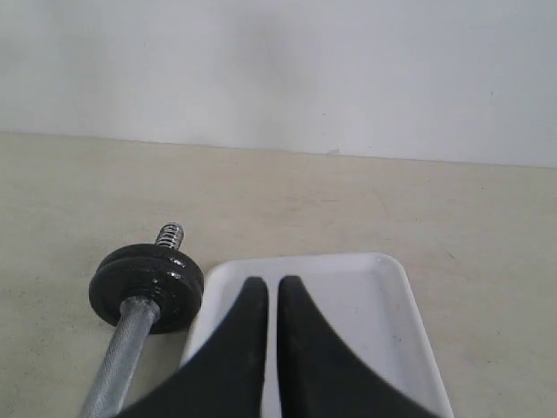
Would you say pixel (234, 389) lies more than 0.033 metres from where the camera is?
yep
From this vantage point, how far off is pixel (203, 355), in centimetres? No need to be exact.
approx. 8 centimetres
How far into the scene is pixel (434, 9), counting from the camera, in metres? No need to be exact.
approx. 0.54 metres
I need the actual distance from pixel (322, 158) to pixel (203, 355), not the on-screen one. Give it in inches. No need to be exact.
approx. 25 inches
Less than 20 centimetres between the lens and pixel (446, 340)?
nope
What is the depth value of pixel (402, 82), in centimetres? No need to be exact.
approx. 60 centimetres
